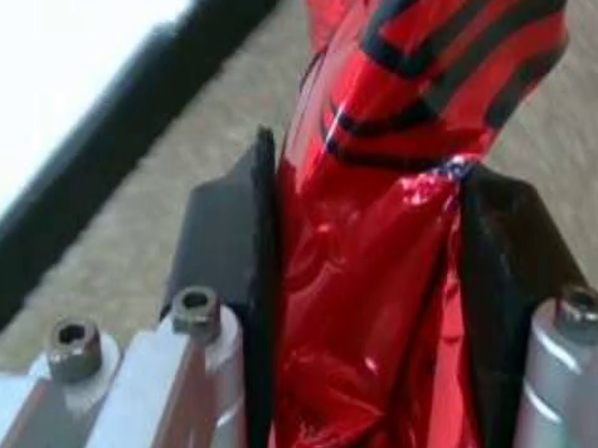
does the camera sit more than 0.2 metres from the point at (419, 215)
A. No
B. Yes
A

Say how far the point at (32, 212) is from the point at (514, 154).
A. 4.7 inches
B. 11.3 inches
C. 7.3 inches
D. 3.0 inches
B

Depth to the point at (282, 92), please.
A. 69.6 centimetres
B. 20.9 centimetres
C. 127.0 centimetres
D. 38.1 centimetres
D

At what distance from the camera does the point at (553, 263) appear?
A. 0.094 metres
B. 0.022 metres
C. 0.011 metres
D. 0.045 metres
A

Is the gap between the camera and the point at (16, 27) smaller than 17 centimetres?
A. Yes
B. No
B

